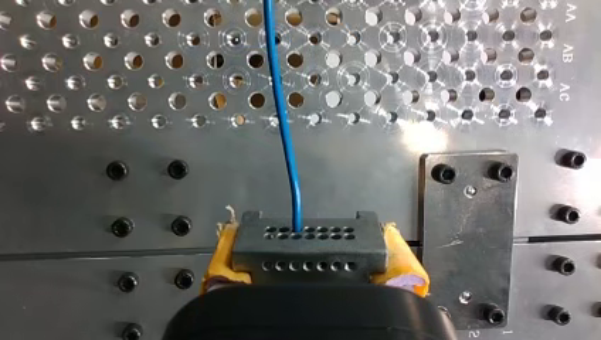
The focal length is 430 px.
What is the depth value of the perforated metal table located at column 85, row 184? Reply in plain English.
About 0.222 m from the camera.
What is the depth value of the surface at column 24, row 118? Reply in plain English.
About 0.215 m from the camera.
What is the depth value of the surface at column 390, row 41? Reply in plain English.
About 0.217 m from the camera.
What is the depth value of the surface at column 135, row 274? Reply in plain English.
About 0.231 m from the camera.
What is the depth value of the surface at column 40, row 21? Reply in plain English.
About 0.208 m from the camera.
